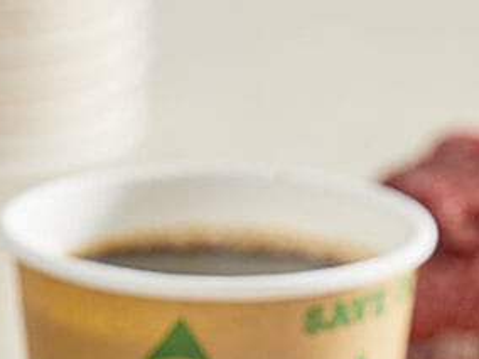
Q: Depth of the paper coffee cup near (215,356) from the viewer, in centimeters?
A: Approximately 53.2 cm.
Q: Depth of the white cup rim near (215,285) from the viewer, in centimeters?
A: Approximately 52.6 cm.
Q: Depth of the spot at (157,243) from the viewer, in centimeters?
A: Approximately 58.6 cm.
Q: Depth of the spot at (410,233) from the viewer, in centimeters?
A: Approximately 56.2 cm.
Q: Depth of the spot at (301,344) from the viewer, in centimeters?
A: Approximately 53.4 cm.
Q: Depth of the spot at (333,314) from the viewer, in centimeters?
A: Approximately 53.5 cm.
